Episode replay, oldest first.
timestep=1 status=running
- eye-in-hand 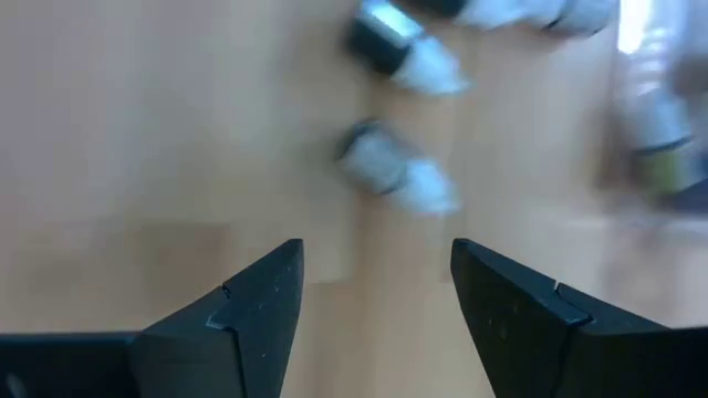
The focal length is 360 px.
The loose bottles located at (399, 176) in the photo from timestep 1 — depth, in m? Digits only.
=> 0.130
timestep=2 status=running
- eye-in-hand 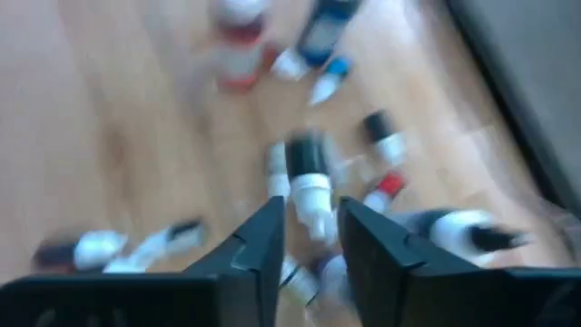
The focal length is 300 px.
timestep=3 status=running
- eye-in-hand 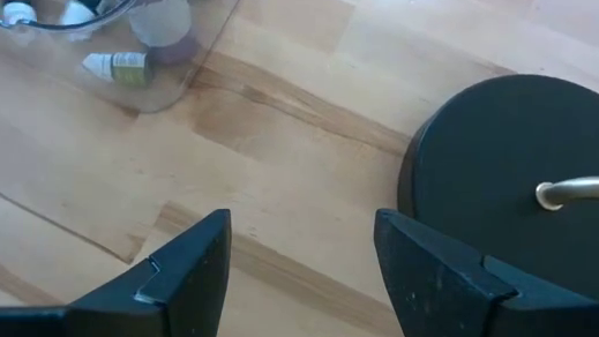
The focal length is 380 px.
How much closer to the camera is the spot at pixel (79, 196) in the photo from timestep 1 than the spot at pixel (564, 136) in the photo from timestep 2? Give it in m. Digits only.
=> 0.194
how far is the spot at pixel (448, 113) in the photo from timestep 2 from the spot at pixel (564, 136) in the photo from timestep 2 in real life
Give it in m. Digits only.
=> 0.136
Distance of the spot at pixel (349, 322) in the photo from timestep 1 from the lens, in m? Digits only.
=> 0.141
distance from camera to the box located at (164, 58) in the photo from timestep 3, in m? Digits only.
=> 0.231
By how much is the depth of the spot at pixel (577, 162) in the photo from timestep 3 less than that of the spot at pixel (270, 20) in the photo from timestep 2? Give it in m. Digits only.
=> 0.053
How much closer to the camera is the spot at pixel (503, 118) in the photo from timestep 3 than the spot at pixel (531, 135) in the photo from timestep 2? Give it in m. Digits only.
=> 0.076
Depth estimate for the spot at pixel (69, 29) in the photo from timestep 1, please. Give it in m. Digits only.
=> 0.111
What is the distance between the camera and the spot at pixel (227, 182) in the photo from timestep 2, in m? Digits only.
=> 0.232
